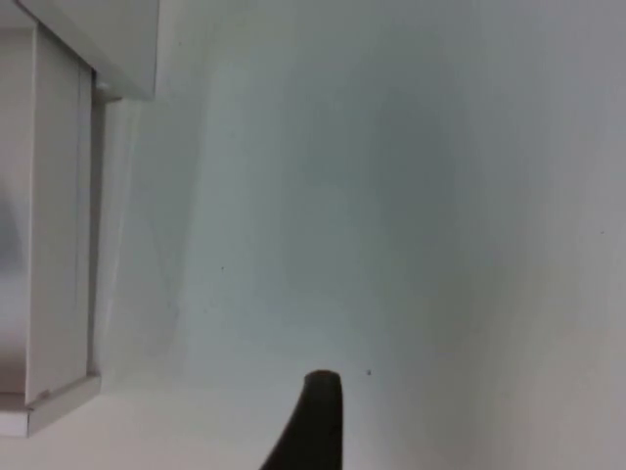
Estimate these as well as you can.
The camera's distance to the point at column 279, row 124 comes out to 14 inches.
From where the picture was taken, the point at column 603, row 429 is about 12 inches away.
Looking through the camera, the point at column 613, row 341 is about 13 inches away.
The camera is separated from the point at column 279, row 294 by 13 inches.
